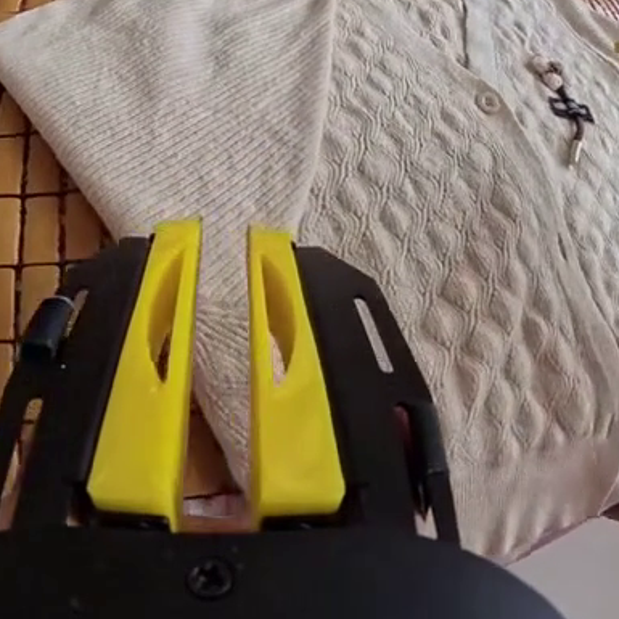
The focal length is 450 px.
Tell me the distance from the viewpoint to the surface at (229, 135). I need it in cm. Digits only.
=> 26.4
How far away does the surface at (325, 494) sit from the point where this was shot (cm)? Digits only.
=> 6.9
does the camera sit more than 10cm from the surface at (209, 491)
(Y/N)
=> Y
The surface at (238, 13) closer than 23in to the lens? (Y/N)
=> Y
